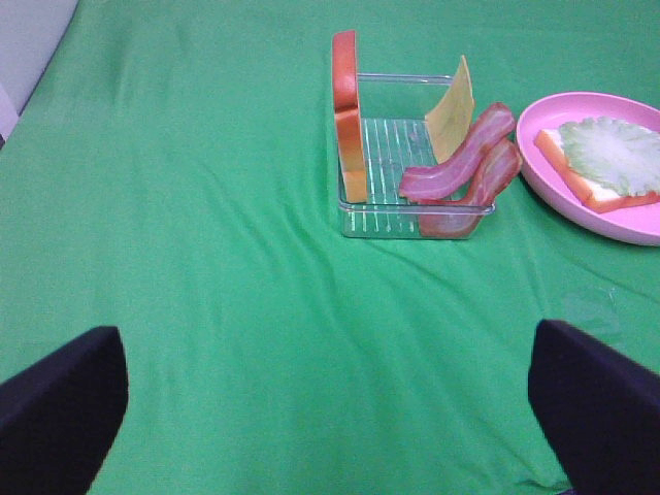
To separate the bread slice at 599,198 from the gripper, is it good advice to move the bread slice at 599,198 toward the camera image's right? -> yes
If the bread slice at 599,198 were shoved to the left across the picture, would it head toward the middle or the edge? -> the middle
